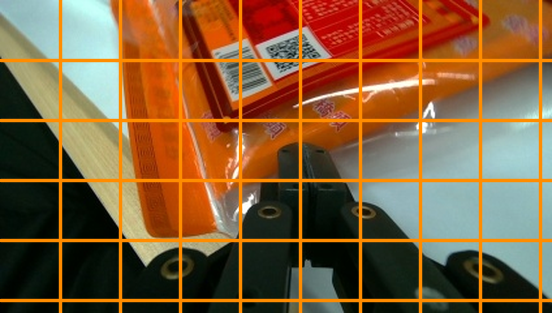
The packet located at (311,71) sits 13.9 centimetres from the camera.
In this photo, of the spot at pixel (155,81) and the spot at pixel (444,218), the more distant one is the spot at pixel (155,81).
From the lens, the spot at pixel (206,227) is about 12.8 centimetres away.
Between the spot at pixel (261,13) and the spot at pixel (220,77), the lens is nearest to the spot at pixel (220,77).
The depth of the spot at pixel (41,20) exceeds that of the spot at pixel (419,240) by 8.4 centimetres.
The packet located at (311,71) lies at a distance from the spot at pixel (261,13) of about 5.9 centimetres.
